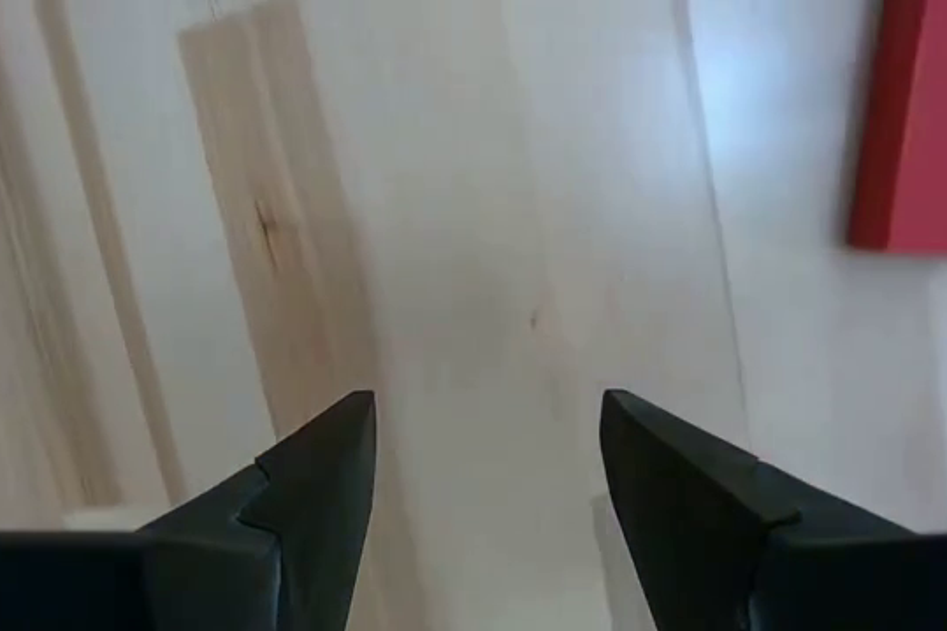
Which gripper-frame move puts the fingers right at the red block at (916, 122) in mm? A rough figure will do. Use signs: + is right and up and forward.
[89, 53, 27]
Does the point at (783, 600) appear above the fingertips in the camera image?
no
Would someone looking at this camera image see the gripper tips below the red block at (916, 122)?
yes
